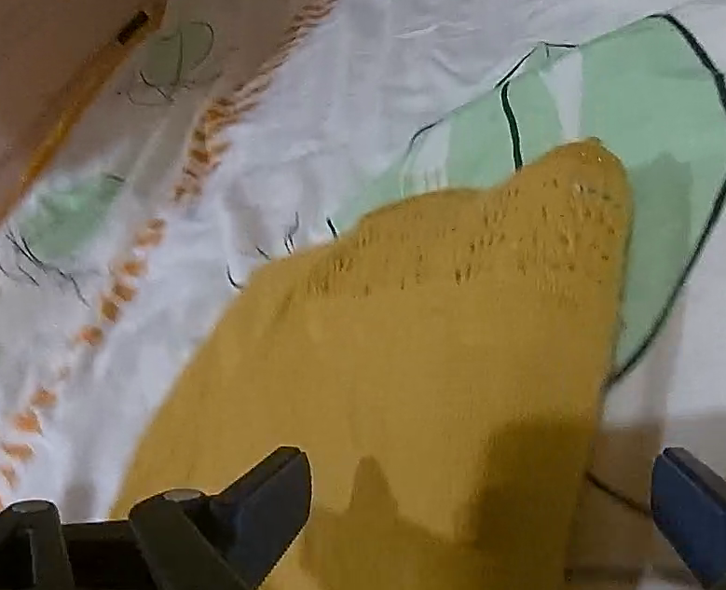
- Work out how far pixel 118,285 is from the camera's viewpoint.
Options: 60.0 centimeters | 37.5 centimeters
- 60.0 centimeters
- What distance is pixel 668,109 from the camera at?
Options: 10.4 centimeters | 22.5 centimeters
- 22.5 centimeters
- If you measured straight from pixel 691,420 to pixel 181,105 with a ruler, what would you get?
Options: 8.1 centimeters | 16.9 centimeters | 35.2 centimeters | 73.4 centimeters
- 73.4 centimeters
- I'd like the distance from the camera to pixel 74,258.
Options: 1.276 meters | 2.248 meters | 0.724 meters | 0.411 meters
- 0.724 meters
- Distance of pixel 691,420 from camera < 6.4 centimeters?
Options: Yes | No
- No
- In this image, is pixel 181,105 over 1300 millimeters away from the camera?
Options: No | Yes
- No
